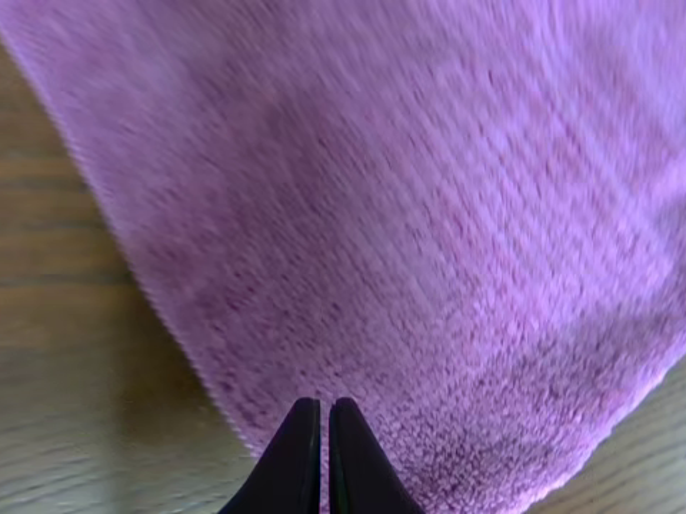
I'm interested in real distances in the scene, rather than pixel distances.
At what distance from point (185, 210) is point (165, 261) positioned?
15 millimetres

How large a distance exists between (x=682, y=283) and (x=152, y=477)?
18.9 centimetres

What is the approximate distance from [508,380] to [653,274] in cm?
7.1

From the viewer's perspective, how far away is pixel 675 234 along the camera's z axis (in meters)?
0.176

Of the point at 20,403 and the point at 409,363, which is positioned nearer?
the point at 20,403

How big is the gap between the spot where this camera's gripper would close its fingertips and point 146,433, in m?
0.055

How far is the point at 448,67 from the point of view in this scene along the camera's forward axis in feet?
0.521

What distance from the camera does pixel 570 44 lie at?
17.6cm

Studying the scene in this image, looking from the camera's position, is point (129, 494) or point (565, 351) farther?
point (565, 351)

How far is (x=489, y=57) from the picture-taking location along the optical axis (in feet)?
0.538

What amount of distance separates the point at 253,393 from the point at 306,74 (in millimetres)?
98

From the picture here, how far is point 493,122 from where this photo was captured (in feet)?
0.524

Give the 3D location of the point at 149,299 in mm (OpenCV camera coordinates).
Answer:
(-54, 12, 125)

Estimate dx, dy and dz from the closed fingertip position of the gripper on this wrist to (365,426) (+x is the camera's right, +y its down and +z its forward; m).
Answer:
(0.009, -0.005, -0.016)

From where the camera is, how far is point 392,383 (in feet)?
0.460

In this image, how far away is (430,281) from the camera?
14.7cm

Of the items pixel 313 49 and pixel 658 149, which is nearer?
pixel 313 49

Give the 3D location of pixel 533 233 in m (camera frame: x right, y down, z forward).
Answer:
(0.064, -0.008, 0.160)

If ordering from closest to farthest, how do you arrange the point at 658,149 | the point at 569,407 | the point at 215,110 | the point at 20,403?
the point at 20,403 < the point at 215,110 < the point at 569,407 < the point at 658,149

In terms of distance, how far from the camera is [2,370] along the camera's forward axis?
11.3cm

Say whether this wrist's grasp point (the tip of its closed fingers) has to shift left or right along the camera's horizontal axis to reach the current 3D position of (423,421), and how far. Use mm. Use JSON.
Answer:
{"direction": "right", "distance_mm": 30}

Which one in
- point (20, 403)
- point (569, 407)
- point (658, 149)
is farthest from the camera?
point (658, 149)

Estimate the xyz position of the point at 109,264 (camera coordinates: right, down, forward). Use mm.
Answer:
(-64, 2, 124)

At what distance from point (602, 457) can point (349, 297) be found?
0.352 feet

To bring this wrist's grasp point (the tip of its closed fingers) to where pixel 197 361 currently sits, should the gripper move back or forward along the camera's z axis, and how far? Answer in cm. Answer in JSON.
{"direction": "forward", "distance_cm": 3.1}

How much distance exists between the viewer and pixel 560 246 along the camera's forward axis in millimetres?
162
